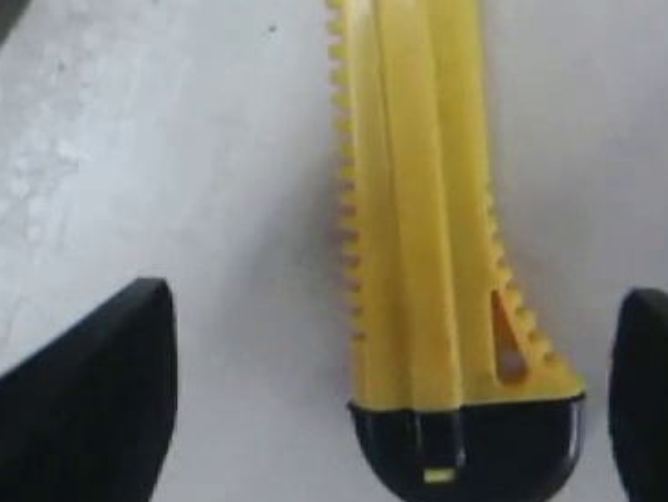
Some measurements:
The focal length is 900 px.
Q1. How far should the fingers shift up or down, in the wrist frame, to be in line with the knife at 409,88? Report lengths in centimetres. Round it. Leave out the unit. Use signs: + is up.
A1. 3

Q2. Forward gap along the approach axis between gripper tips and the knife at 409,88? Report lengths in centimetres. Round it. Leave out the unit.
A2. 3

